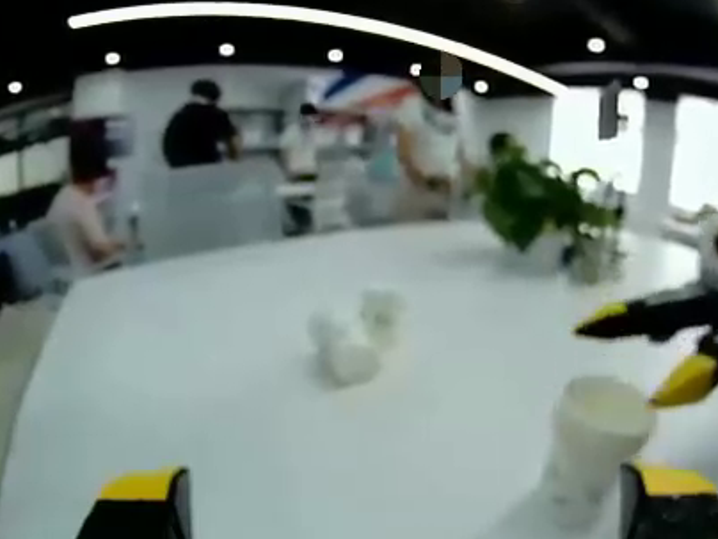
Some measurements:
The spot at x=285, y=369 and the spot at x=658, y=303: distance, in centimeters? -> Approximately 41.1 centimeters
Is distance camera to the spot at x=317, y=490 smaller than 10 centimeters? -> No
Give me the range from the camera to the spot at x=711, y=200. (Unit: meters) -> Approximately 3.412 meters
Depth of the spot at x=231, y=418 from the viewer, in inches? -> Approximately 14.1 inches
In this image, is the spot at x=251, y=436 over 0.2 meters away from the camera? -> Yes
